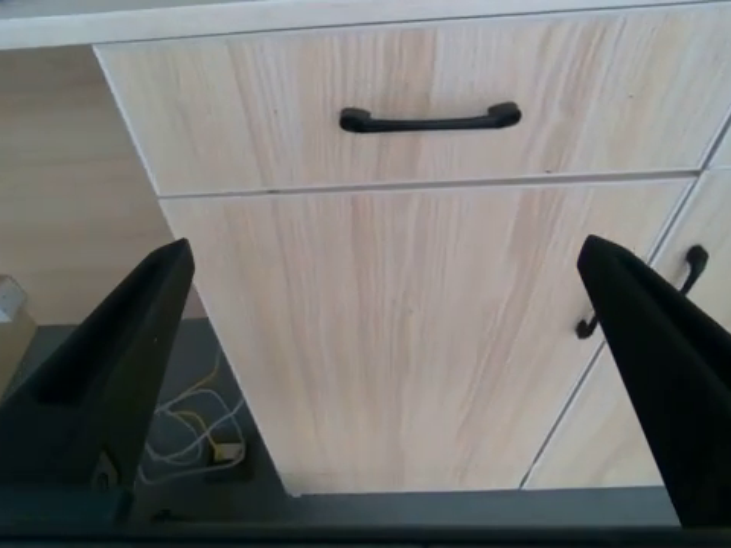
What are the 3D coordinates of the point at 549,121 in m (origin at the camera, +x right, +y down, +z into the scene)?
(0.120, -0.100, 0.326)

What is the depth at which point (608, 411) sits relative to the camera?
25.29 inches

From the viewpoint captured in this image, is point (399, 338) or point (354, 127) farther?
point (399, 338)

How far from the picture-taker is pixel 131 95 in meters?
0.31

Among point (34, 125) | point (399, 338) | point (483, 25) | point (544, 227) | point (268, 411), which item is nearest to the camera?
point (483, 25)

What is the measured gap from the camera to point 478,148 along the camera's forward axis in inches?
13.45

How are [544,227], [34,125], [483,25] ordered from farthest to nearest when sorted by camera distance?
1. [34,125]
2. [544,227]
3. [483,25]

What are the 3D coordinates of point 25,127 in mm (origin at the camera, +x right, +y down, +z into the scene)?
(-558, -241, 789)

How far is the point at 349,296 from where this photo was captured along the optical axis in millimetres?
456

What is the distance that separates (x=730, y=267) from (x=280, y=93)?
1.335 feet

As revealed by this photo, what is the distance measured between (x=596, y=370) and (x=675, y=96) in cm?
33.6

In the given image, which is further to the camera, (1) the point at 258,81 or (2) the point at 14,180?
(2) the point at 14,180

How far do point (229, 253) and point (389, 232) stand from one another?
138 millimetres

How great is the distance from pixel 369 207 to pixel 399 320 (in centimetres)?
14.4

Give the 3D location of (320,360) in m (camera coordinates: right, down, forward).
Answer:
(-0.049, 0.094, 0.540)

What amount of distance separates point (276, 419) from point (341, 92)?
1.541ft

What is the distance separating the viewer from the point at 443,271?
43.0cm

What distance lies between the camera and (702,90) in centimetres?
31.2

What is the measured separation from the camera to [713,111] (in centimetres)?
32.4

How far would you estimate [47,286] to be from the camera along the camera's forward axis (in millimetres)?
1082

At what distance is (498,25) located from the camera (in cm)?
28.3

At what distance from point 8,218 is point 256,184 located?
83.3cm

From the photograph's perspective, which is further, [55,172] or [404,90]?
[55,172]
